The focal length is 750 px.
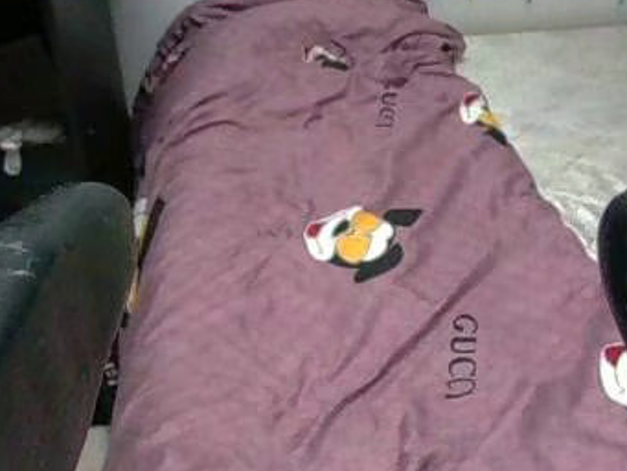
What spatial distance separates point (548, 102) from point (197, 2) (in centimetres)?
61.2

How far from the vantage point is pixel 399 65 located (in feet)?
3.674

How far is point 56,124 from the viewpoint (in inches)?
41.34

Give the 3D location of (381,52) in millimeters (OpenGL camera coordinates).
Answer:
(106, 286, -1147)

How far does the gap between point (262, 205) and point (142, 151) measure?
1.322ft

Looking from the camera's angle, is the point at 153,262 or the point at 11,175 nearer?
the point at 153,262

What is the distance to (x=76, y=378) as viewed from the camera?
8.4 centimetres

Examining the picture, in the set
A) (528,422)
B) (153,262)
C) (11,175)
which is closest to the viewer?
(528,422)

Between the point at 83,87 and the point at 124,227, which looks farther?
the point at 83,87

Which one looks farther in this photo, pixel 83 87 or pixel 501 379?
pixel 83 87

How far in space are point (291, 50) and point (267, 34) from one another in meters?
0.057

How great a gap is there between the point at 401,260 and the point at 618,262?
0.634m

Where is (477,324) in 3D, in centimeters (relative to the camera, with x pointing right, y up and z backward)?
(14.1, -7.6, -64.9)

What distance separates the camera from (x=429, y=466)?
1.734 feet

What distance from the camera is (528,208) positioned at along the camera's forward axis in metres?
0.790

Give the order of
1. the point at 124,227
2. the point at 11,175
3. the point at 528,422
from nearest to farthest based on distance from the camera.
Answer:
1. the point at 124,227
2. the point at 528,422
3. the point at 11,175

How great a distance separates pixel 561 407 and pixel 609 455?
4.8 cm

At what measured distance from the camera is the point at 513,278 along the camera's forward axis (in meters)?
0.696

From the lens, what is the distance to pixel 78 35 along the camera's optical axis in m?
1.066

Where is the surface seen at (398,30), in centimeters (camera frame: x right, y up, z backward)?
(13.7, 33.1, -118.4)

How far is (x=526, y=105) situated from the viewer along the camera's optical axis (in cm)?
108.9

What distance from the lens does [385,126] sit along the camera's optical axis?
977mm

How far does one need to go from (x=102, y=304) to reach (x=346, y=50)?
109.9 cm
